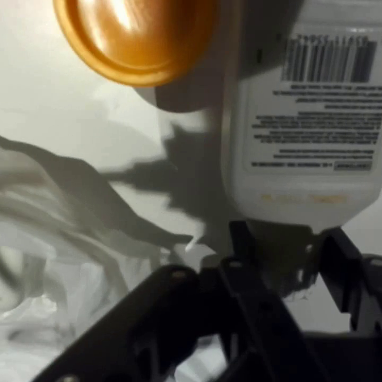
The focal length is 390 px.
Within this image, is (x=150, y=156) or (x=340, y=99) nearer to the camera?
(x=340, y=99)

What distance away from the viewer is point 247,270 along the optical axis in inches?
4.81

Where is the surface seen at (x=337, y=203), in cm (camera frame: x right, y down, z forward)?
(5.1, 0.4, 13.4)

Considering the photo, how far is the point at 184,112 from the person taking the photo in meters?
0.183

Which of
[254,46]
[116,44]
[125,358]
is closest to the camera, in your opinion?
[125,358]

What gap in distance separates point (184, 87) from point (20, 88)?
2.89 inches

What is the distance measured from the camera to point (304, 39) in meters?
0.108

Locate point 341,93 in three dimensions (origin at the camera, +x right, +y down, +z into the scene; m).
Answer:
(0.045, -0.029, 0.115)

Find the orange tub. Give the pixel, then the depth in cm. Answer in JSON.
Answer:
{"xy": [138, 37], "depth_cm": 14.1}

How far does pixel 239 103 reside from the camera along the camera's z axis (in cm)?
11.8

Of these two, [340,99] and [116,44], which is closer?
[340,99]

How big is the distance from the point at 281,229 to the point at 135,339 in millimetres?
72

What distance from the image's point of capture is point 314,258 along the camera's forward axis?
0.498ft

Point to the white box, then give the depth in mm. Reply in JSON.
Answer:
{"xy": [323, 112], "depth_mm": 117}

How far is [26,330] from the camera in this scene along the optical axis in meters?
0.205

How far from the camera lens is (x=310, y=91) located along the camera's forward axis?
11.4 centimetres

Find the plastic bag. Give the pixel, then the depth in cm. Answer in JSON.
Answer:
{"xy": [53, 223], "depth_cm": 12.9}

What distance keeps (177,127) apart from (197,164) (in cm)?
2.1

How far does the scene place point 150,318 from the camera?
100mm

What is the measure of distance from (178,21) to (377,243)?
0.150m
